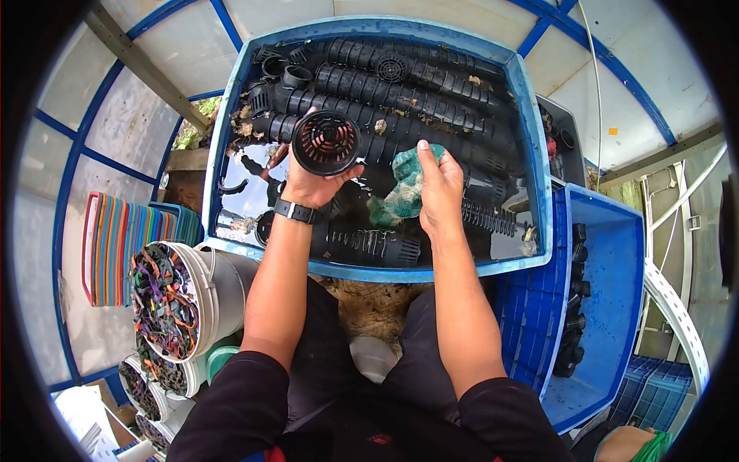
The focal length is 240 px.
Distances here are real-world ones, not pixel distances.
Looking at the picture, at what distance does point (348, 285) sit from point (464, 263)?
0.625 metres

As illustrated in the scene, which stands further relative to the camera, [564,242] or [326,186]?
[564,242]

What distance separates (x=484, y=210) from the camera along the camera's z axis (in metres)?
0.455

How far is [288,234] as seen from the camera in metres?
0.308

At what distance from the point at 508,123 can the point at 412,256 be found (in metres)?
0.473

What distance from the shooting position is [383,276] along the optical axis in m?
0.427

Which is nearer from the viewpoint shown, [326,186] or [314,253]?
[326,186]

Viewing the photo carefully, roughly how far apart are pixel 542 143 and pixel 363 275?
0.514m

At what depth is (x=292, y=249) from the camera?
310mm

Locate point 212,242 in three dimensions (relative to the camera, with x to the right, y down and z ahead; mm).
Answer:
(-347, 17, 414)

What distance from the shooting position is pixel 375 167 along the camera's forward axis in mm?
459

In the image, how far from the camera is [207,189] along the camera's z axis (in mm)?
414

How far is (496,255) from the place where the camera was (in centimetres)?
45.5

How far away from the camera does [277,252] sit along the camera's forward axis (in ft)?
0.989

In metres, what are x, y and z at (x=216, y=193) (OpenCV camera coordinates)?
(-0.354, -0.089, 0.431)

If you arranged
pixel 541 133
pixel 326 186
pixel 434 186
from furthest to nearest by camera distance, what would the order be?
pixel 541 133
pixel 326 186
pixel 434 186

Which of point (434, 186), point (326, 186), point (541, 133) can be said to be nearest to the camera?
point (434, 186)

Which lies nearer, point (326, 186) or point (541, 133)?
point (326, 186)

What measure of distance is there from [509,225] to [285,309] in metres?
0.458

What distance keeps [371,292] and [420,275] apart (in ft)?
1.526

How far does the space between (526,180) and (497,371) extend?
43.9cm

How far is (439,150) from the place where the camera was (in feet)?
1.068

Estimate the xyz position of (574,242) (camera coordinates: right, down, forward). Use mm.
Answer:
(894, 36, 781)
